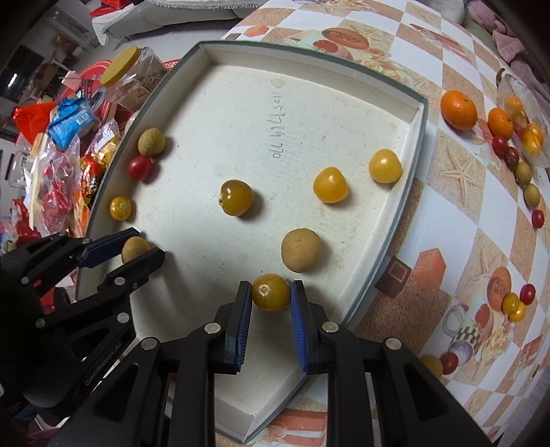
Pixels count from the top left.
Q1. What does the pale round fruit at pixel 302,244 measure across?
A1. 2.3 cm

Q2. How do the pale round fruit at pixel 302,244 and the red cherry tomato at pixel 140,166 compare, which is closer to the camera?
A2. the pale round fruit

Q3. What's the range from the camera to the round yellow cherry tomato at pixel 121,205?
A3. 15.1 cm

